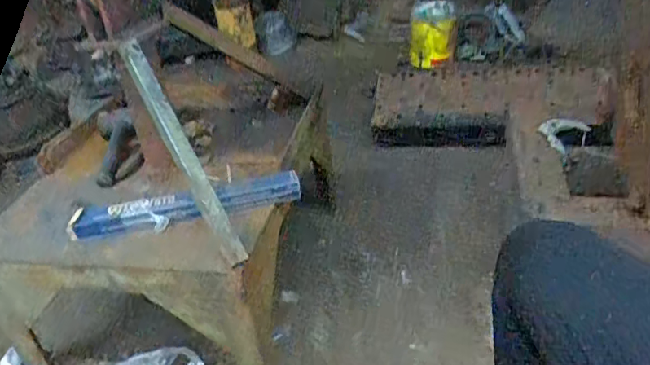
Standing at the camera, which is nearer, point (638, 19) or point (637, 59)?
point (638, 19)

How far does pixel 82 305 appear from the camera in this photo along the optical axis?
1083 mm

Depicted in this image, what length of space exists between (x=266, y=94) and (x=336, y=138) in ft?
0.891

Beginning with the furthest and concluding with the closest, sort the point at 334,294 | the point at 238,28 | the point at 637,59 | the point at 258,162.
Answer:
the point at 238,28, the point at 334,294, the point at 258,162, the point at 637,59

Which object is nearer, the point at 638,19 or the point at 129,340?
the point at 638,19

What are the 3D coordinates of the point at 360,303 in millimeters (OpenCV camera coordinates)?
(77, 264, 1219)

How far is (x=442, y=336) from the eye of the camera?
1212 mm

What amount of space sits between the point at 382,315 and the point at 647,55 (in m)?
0.745

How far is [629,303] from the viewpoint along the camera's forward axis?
758 mm

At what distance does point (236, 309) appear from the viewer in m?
0.848

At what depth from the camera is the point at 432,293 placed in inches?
46.32

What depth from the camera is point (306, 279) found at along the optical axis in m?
1.197

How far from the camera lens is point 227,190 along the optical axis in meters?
0.960

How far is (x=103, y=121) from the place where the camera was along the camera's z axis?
1189mm

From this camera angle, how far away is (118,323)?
1.090m

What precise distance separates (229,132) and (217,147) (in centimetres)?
4.3

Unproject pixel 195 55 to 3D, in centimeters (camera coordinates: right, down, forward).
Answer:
(-25.5, -25.1, 110.6)

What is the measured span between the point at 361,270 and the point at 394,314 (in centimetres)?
13.8

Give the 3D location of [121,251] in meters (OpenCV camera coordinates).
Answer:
(-0.318, 0.108, 0.876)

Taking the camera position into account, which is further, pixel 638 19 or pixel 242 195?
pixel 242 195

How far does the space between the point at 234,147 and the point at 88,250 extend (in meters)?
0.350

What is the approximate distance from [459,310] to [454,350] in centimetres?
8.6

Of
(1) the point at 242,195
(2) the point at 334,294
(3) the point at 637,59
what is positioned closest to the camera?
(3) the point at 637,59
